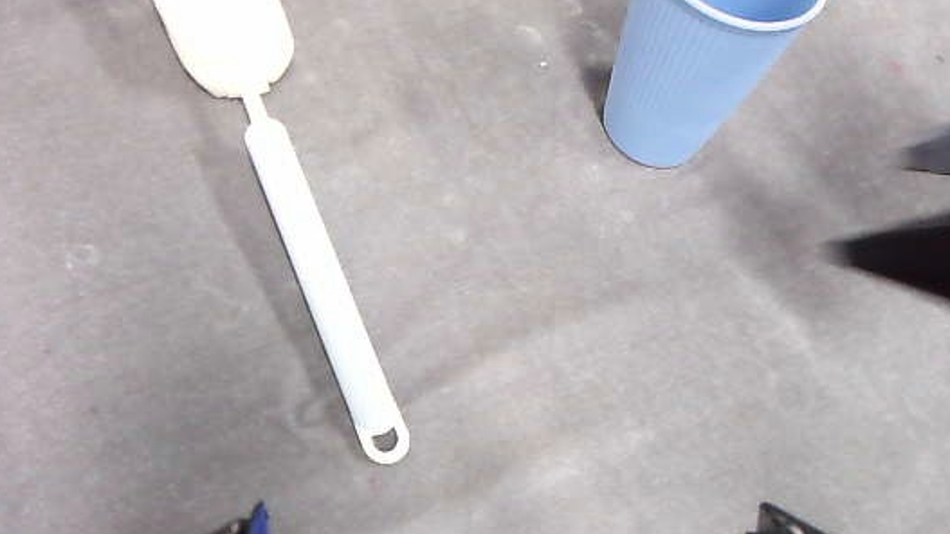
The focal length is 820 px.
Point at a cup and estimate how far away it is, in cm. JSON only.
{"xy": [714, 47], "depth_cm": 34.2}
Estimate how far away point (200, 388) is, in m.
0.34
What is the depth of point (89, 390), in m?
0.33
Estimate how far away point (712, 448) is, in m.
0.37
